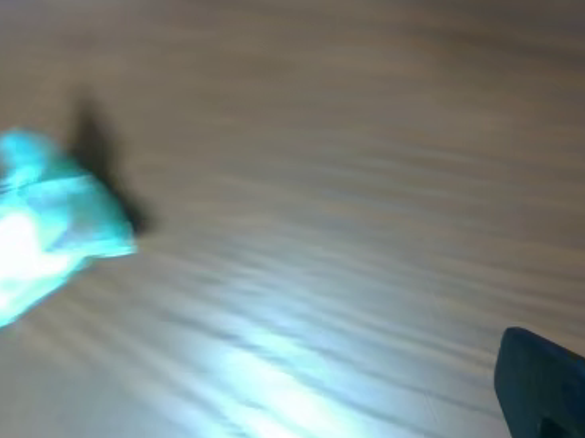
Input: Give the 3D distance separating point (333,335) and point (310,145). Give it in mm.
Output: 80 mm
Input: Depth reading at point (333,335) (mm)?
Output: 223 mm
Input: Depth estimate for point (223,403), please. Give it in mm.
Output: 244 mm
